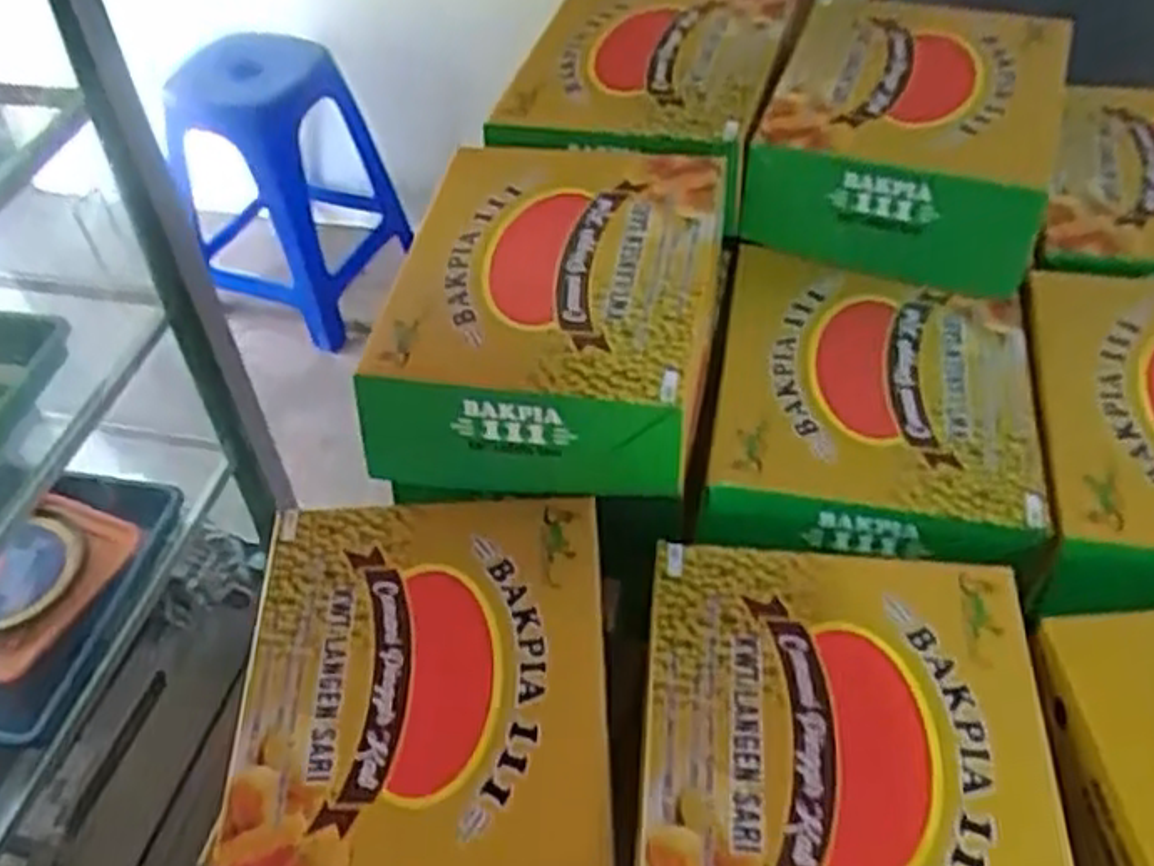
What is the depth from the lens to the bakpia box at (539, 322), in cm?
44.7
